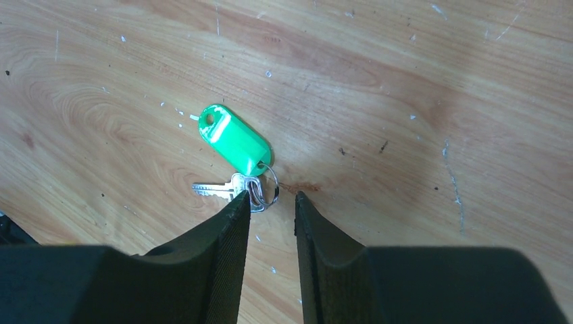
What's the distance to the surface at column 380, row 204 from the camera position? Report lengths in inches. The surface at column 380, row 204 sits about 5.3 in away.
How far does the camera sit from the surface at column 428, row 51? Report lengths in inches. I'd say 4.4 in.
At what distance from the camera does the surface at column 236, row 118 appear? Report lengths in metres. About 0.155 m from the camera.
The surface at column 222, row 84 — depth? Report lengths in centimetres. It's 15.6 cm away.
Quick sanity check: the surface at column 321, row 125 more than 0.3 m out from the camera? no
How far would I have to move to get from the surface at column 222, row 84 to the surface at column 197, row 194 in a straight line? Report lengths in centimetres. They're about 7.1 cm apart.
